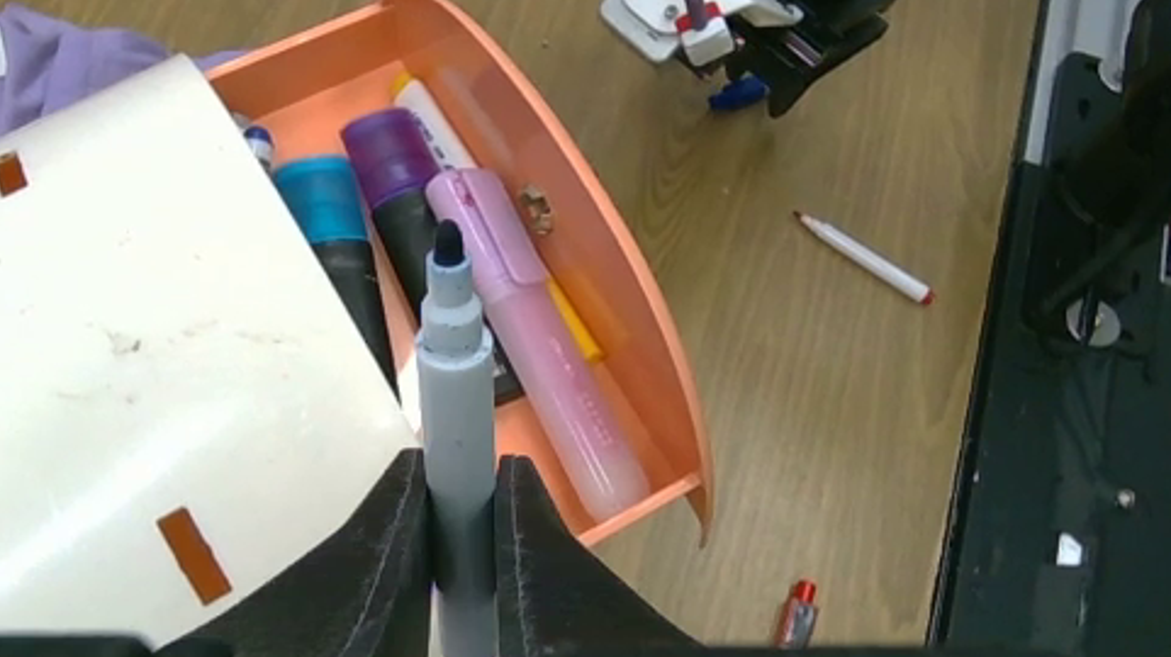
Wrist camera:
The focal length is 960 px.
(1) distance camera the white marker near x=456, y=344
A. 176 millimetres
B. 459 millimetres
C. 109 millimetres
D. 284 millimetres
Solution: C
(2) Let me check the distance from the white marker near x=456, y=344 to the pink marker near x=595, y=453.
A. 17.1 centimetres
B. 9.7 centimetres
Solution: A
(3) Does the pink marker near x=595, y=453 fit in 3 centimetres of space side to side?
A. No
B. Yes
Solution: B
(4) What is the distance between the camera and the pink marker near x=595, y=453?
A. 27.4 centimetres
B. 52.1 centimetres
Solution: A
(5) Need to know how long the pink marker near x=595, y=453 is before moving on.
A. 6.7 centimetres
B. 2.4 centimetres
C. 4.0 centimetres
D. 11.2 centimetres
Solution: D
